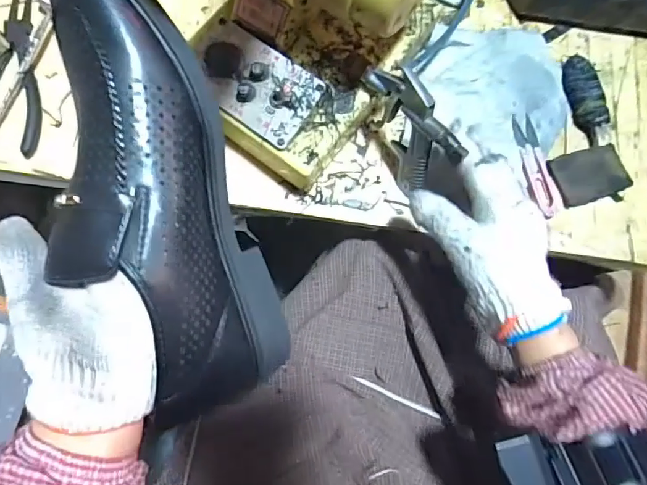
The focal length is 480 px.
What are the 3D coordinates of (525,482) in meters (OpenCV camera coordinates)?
(0.121, 0.143, 0.316)

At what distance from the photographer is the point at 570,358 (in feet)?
1.08

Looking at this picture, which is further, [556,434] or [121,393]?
[556,434]

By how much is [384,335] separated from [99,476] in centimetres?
28.0

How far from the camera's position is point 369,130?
18.44 inches

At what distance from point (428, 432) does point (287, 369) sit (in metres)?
0.14

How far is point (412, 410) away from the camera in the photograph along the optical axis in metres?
0.46

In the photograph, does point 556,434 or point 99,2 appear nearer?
point 99,2

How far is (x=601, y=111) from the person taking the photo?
46.7cm

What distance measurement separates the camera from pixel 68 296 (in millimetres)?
257

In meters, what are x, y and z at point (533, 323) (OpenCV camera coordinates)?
(0.139, 0.051, 0.335)

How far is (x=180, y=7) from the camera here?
1.571ft

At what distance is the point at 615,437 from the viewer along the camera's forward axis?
1.024 feet

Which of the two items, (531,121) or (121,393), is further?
(531,121)

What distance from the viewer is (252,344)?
29.2 centimetres

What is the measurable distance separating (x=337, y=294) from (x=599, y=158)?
0.28 meters

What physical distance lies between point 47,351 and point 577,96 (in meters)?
0.50

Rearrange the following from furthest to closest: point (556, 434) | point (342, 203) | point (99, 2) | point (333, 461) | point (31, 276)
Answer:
point (342, 203) > point (333, 461) > point (556, 434) > point (31, 276) > point (99, 2)

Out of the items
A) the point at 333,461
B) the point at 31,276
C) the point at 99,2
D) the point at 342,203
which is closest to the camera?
the point at 99,2

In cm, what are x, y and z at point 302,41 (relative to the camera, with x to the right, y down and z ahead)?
(-2.0, -18.6, 42.2)

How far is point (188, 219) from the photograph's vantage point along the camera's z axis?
0.26 m

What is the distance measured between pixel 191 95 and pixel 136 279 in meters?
0.10

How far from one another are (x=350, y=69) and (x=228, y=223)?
0.21 m
